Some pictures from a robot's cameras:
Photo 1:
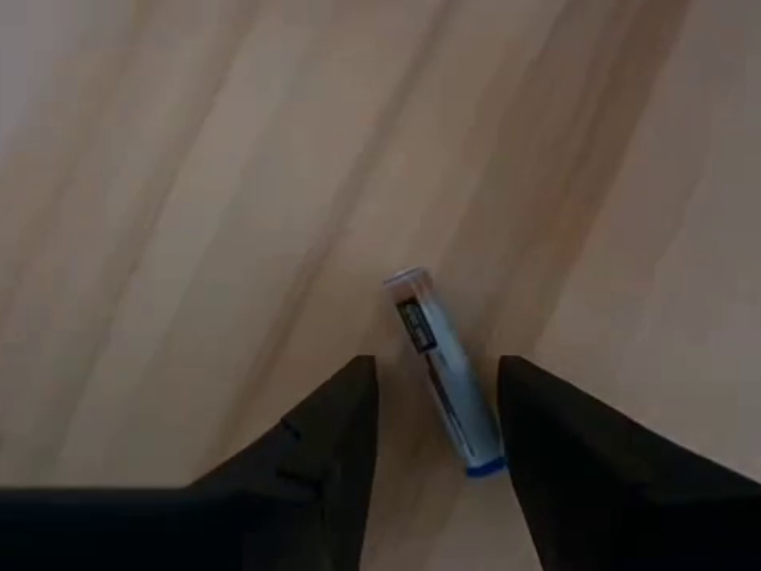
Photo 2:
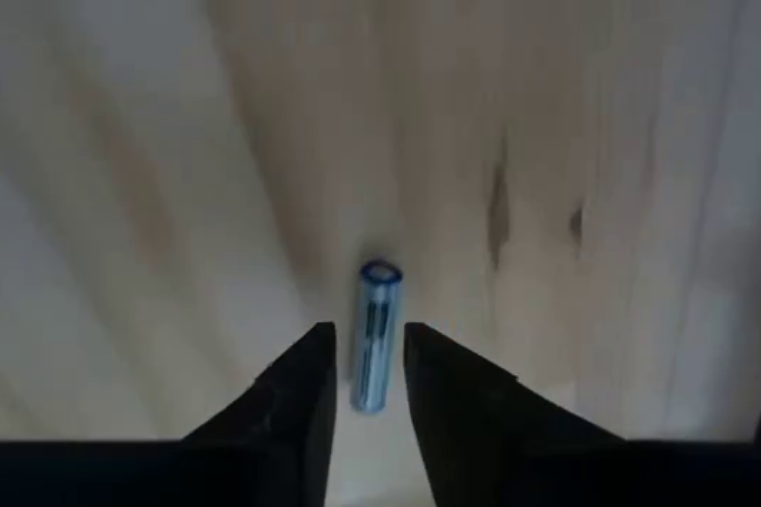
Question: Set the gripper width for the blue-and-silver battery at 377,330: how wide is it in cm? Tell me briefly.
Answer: I'd say 1.0 cm.

